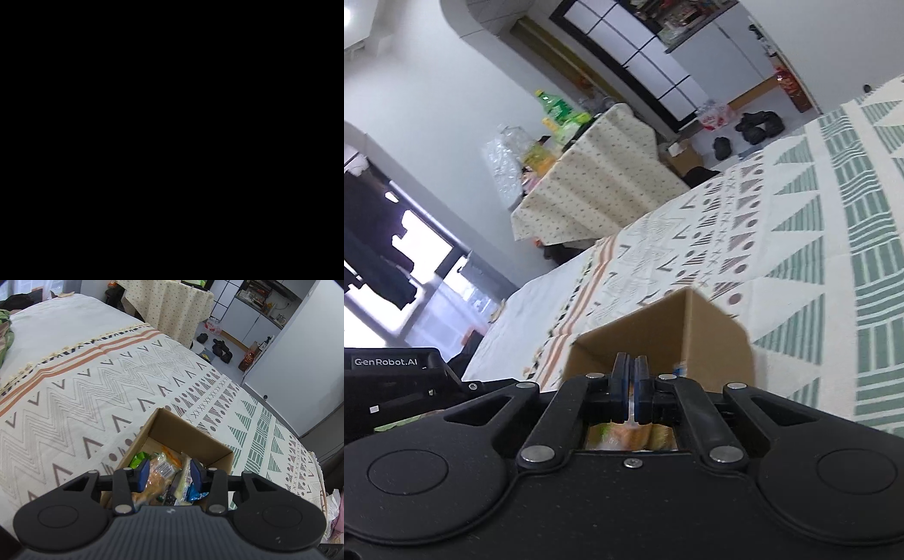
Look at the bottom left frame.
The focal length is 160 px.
is the surface at (131, 308) behind the open cardboard box at (178, 430) depth-wise
Return a boolean.
true
is the bedspread at (85, 391) behind the surface at (273, 406) depth-wise
Return a boolean.
false
is the cloth-covered table at (172, 308) behind the surface at (259, 371) depth-wise
Return a boolean.
false
is the surface at (253, 416) behind the surface at (212, 503) depth-wise
Return a boolean.
true
